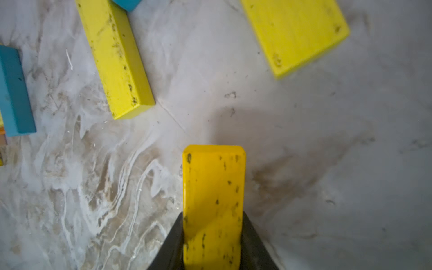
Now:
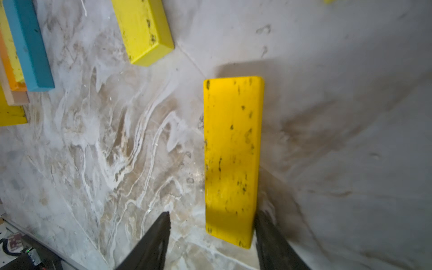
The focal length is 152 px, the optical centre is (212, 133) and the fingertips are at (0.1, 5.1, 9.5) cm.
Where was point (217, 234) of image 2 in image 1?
out of view
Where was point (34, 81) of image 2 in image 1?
[14, 127]
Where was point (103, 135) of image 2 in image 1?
[86, 179]
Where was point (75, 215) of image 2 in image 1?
[52, 264]
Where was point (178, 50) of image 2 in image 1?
[159, 105]
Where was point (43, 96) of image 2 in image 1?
[23, 139]
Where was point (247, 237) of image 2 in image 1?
out of view
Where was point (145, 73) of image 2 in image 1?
[129, 123]
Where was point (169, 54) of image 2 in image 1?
[150, 109]
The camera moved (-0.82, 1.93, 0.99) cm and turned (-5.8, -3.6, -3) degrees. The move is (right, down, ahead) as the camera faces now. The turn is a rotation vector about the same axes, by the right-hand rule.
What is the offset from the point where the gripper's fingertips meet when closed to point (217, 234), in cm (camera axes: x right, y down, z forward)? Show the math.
In image 1: out of view, so can't triangulate
Depth by eye ≈ 9.7 cm
Right of the camera ≈ 0.3 cm
Down from the camera ≈ 6.0 cm
Offset = (right, down, depth) − fingertips = (0.3, 6.0, 9.7) − (0.1, 5.1, 9.5) = (0.2, 0.9, 0.2) cm
If I closed now, would that point be between the fingertips? yes
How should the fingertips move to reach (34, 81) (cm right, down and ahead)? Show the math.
In image 1: (14, 127)
Lens distortion: small, but non-square pixels can throw off triangulation
Depth by eye ≈ 16.5 cm
Right of the camera ≈ -19.5 cm
Down from the camera ≈ -5.4 cm
Offset = (right, down, depth) − fingertips = (-19.5, -5.4, 16.5) − (0.1, 5.1, 9.5) = (-19.6, -10.5, 7.0) cm
If I closed now, would that point be between the fingertips? no
